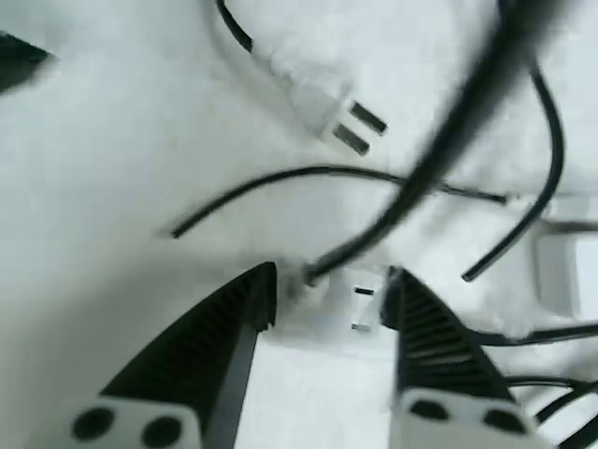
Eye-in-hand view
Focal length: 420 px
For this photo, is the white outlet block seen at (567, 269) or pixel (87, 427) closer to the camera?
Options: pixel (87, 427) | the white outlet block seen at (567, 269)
pixel (87, 427)
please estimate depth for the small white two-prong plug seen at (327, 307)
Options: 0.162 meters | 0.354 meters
0.162 meters
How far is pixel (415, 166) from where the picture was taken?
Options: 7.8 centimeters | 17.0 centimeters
17.0 centimeters
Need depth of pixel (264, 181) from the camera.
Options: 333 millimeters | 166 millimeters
166 millimeters
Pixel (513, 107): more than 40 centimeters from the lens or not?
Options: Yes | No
No
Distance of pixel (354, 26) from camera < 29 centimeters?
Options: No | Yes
Yes
